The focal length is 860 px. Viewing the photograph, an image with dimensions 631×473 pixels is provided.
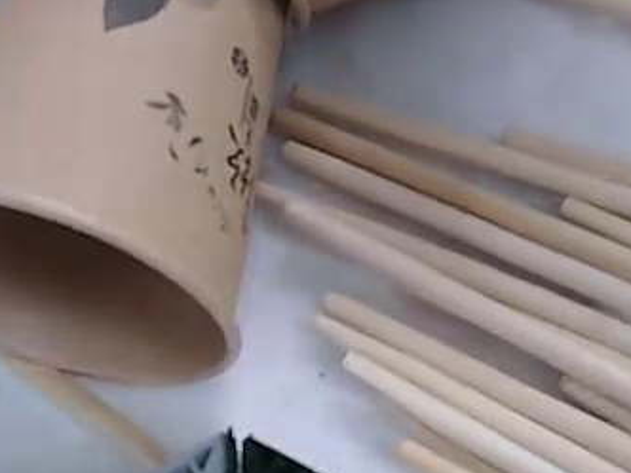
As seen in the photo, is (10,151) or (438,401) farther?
(438,401)

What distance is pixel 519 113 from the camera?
16.9 cm

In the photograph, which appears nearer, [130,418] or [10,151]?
[10,151]

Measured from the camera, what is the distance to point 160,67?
0.420 ft

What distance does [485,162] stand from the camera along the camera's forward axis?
16.5 cm

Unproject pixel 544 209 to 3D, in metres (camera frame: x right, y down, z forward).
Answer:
(0.042, -0.005, 0.162)

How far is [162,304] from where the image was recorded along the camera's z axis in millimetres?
162

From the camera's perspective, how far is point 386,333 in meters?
0.16

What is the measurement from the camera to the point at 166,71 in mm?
128

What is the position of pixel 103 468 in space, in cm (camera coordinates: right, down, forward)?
(-4.1, 4.4, 16.2)

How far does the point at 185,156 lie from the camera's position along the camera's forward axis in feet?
0.41

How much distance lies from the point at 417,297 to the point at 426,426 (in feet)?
0.08

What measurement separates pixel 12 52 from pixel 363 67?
2.97 inches

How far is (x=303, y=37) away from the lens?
0.604 feet

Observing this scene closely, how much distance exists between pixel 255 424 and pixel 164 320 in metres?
0.03

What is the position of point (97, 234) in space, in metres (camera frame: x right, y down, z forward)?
(-0.029, 0.000, 0.113)

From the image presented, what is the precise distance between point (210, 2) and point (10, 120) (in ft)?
0.13

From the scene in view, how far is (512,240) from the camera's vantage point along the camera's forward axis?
0.16m

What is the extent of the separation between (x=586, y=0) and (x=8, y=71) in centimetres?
11.0

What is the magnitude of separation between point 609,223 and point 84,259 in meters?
0.10

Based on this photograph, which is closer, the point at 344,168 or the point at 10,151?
the point at 10,151
